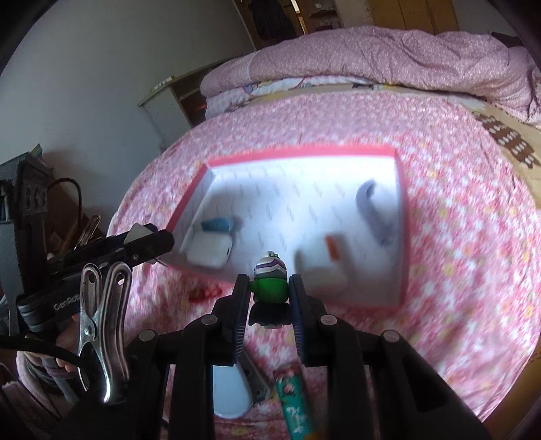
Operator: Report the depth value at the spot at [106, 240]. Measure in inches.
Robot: 6.0 inches
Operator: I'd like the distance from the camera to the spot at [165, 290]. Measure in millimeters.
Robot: 245 millimeters
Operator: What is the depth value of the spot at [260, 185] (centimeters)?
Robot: 28.0 centimeters
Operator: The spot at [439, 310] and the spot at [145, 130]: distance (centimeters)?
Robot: 184.3 centimeters
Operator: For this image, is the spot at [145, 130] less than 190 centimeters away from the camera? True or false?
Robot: true
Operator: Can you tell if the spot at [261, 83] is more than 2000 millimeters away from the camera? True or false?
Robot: false
